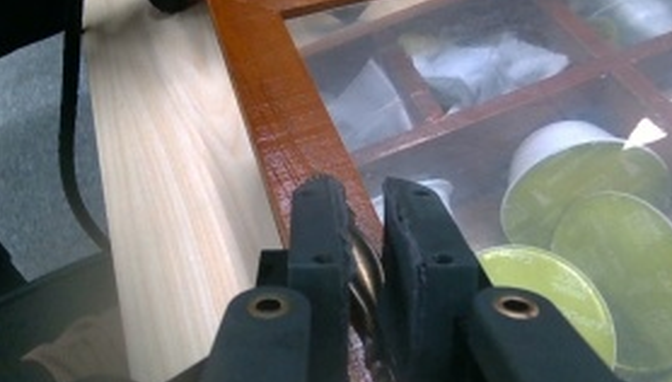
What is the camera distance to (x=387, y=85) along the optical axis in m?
0.193

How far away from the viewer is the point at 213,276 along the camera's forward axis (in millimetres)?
230

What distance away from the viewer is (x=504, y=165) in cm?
17.4

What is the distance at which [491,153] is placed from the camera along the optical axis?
0.579 ft

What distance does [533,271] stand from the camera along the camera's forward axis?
14.4 cm

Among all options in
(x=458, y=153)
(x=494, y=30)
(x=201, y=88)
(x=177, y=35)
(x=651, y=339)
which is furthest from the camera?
(x=177, y=35)

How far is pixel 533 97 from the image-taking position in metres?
0.187

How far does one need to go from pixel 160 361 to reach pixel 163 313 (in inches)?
0.84

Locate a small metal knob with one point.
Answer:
(363, 276)

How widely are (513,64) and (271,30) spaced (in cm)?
9.2

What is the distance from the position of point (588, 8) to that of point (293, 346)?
7.95 inches

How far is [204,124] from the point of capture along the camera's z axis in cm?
28.5

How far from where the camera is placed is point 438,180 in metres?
0.172

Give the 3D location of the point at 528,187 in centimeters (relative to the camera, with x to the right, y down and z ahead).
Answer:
(6.1, -0.1, 16.9)

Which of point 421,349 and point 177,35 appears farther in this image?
point 177,35

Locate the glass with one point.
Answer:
(576, 93)

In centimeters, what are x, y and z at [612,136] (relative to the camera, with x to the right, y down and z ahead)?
(9.0, -1.8, 17.4)

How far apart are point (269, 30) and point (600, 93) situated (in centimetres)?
12.2

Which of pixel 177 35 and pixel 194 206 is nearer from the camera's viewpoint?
pixel 194 206
